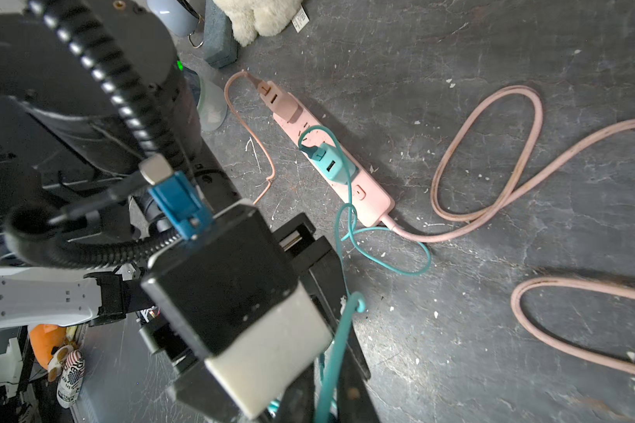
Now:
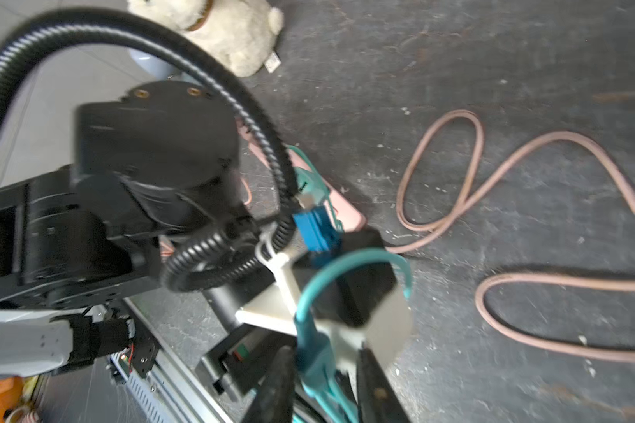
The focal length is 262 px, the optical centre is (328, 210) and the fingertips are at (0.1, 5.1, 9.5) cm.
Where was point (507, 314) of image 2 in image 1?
[545, 319]
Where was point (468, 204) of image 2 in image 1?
[515, 195]
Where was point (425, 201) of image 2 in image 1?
[464, 189]
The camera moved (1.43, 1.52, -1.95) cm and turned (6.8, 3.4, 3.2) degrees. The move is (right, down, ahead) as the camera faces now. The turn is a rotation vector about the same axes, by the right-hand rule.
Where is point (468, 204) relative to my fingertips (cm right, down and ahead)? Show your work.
In image 1: (515, 195)
Lens distortion: small
Without the rotation = (515, 195) rotated by (-6.8, -3.4, -3.2) degrees = (492, 217)
Disparity in x = 492 - 468 = 24 px
Pixels from centre = 492 - 328 = 164 px
Depth = (focal length * move right - pixels from centre * move ahead) / disparity = (262 * 1.43 - 164 * (-1.95)) / 24 = (374.66 - (-319.8)) / 24 = 694.46 / 24 = 28.9 cm
Right of the camera = (x - centre x) * depth / focal length = (468 - 328) * 28.9 / 262 = 15.4 cm
Down from the camera = (y - centre y) * depth / focal length = (204 - 210) * 28.9 / 262 = -0.7 cm
Offset = (right, down, depth) - fingertips = (15.4, -0.7, 28.9) - (0.1, 5.1, 9.5) = (15.3, -5.8, 19.4) cm
Between the fingers? no
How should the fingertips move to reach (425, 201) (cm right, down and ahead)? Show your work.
In image 1: (464, 189)
Lens distortion: small
Without the rotation = (464, 189) rotated by (-6.8, -3.4, -3.2) degrees = (444, 213)
Disparity in x = 444 - 425 = 19 px
Pixels from centre = 444 - 328 = 116 px
Depth = (focal length * move right - pixels from centre * move ahead) / disparity = (262 * 1.43 - 116 * (-1.95)) / 19 = (374.66 - (-226.2)) / 19 = 600.86 / 19 = 31.6 cm
Right of the camera = (x - centre x) * depth / focal length = (425 - 328) * 31.6 / 262 = 11.7 cm
Down from the camera = (y - centre y) * depth / focal length = (201 - 210) * 31.6 / 262 = -1.1 cm
Offset = (right, down, depth) - fingertips = (11.7, -1.1, 31.6) - (0.1, 5.1, 9.5) = (11.6, -6.2, 22.1) cm
Between the fingers? no
